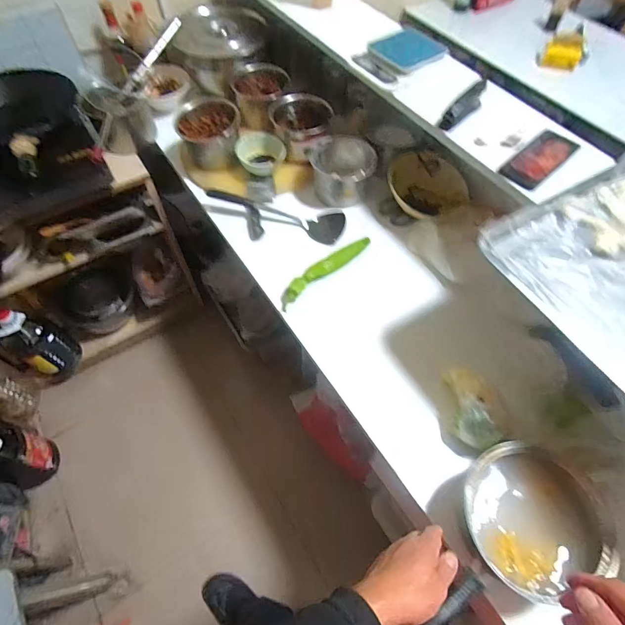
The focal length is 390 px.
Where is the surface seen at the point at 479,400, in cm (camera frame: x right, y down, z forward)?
(27.2, 14.2, 62.9)

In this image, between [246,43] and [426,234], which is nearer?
[426,234]

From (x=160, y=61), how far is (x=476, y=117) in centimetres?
86.5

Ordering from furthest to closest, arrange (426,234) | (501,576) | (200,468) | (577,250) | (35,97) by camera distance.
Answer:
(200,468), (35,97), (426,234), (577,250), (501,576)

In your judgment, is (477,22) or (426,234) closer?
(426,234)

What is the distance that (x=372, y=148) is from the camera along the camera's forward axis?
35.72 inches

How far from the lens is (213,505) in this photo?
1.261 meters

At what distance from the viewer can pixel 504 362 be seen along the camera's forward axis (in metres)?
0.726

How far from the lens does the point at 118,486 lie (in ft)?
4.211

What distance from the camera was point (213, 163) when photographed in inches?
37.20

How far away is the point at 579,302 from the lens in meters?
0.529

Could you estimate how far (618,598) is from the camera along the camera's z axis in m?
0.342

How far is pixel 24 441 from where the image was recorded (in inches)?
44.06

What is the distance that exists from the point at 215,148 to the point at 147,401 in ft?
3.122

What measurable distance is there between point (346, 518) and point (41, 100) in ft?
4.635

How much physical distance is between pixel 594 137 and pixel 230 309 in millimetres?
1209

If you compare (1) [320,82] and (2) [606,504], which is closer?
(2) [606,504]

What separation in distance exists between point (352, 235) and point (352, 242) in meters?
0.021

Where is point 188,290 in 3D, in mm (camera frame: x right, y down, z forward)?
(-465, -83, 1456)

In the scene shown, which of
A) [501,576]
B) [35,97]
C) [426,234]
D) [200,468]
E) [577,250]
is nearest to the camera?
[501,576]

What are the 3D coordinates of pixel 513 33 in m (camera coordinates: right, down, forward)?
(0.709, -0.986, 1.371)

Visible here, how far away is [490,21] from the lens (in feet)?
4.637

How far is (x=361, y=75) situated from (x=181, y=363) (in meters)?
1.137
